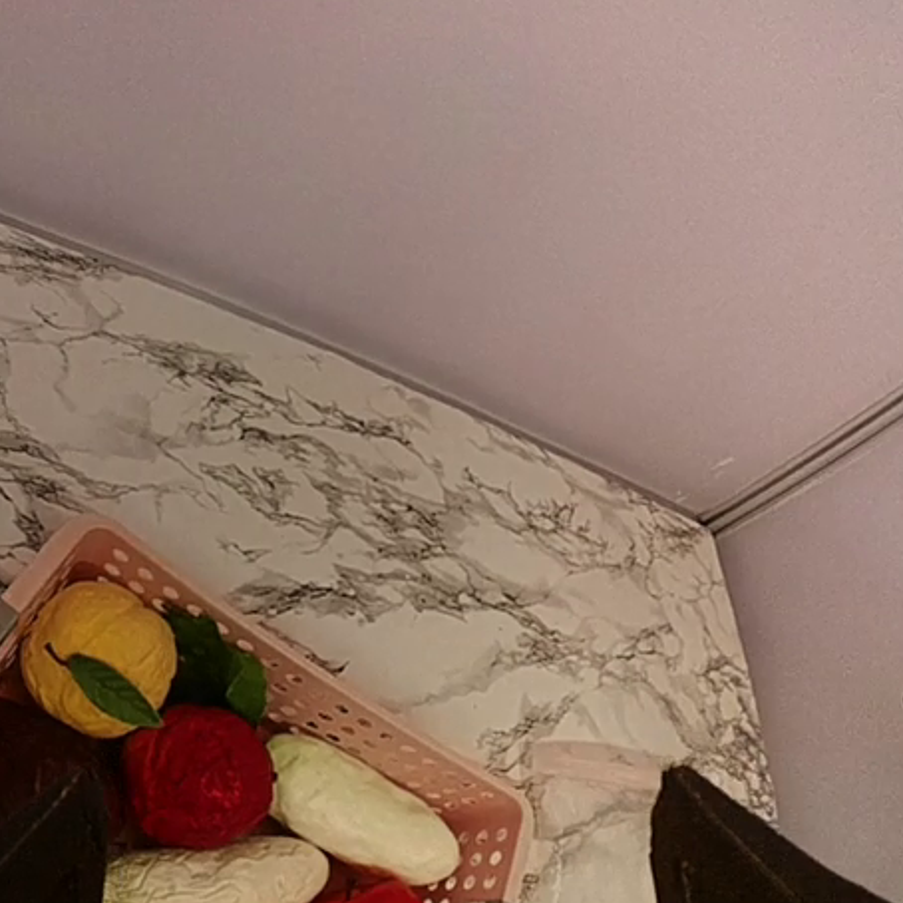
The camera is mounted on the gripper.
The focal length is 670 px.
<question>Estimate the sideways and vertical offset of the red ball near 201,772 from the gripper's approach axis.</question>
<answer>left by 0.076 metres and down by 0.146 metres</answer>
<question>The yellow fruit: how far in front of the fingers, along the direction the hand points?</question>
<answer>0.157 metres</answer>
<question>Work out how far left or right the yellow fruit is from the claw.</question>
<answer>left by 0.122 metres</answer>
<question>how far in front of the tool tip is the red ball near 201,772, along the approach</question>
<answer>0.126 metres</answer>
